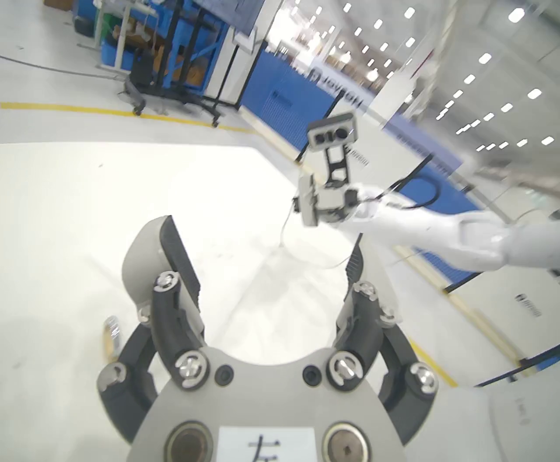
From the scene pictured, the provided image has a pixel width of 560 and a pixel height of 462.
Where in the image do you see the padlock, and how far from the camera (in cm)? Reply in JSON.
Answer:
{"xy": [110, 334], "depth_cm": 21.8}

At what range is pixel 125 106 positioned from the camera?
6.097ft

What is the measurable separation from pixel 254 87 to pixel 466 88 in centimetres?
436.5

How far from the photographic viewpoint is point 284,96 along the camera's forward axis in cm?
305.2

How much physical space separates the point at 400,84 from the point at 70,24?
5547 mm

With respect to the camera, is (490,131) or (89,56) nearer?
(89,56)

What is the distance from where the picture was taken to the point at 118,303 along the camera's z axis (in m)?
0.248

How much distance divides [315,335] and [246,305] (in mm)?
153

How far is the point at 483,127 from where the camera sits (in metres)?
3.998

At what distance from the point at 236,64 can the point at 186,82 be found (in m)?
0.790

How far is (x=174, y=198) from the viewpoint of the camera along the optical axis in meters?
0.409

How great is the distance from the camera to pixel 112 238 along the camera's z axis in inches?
11.49

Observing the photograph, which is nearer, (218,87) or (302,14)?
(218,87)

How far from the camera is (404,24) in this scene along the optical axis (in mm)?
3656

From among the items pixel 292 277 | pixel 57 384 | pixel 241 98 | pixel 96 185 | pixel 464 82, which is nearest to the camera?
pixel 57 384

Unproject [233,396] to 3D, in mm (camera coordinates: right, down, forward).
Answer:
(-11, 46, 56)

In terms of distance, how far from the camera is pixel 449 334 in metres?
2.180

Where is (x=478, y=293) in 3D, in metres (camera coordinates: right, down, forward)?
(2.816, 0.852, 2.677)
